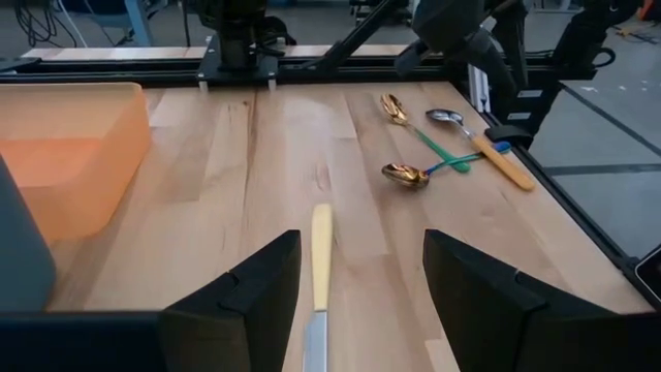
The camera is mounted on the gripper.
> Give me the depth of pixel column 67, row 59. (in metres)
0.563 m.
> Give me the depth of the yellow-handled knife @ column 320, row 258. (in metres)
0.282 m.
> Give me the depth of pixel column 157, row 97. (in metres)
0.496 m.
